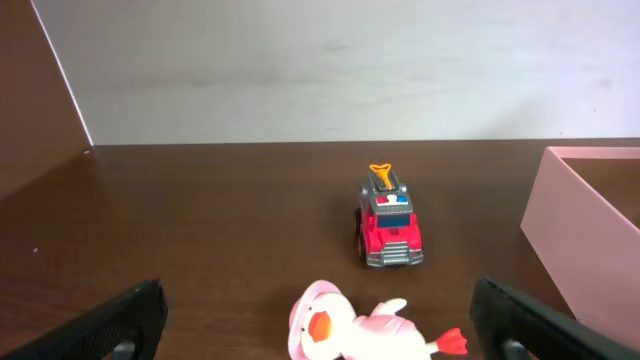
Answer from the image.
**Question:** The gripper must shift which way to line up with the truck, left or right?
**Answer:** right

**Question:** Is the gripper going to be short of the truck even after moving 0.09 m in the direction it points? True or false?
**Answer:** True.

